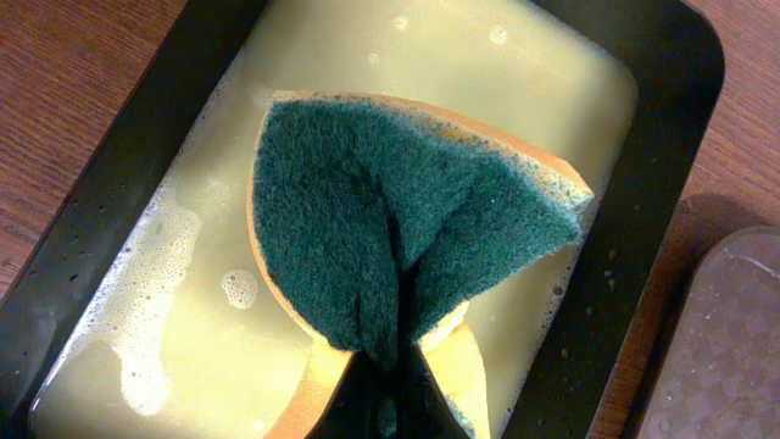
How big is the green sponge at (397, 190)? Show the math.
Actual size: about 5.5 cm
Endpoints: (269, 277), (477, 137)
Size in the image = sqrt((477 - 269)^2 + (277 - 137)^2) = 251 px
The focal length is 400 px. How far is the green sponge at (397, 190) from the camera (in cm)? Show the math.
Depth = focal length * actual size / size in the image = 400 * 5.5 / 251 = 8.8 cm
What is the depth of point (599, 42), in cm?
19.2
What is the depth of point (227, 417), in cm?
15.5
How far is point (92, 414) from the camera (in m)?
0.145
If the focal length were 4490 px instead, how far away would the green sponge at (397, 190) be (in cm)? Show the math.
Depth = focal length * actual size / size in the image = 4490 * 5.5 / 251 = 98.4 cm
